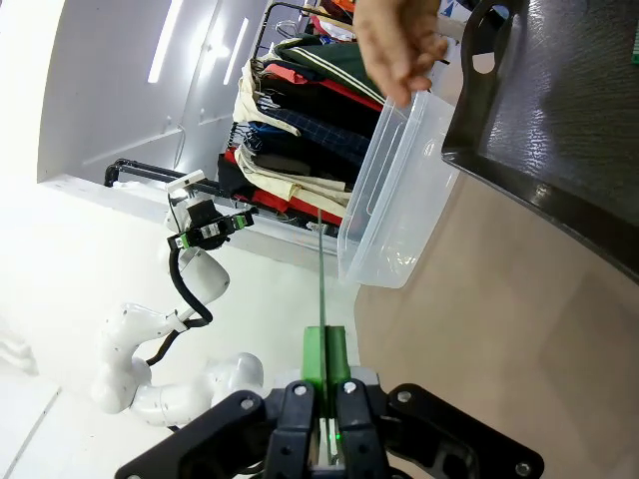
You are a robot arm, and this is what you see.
(1) How far into the scene is point (331,268), counting from the camera? (in feet) Round it. Return JSON.
Solution: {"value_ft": 6}
(2) How far into the scene is point (31,117), counting from the camera? (in feet) Round it. Return JSON.
Solution: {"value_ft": 5}
(3) How far into the scene is point (192,337), counting from the camera? (in feet) Round it. Return JSON.
Solution: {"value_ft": 7}
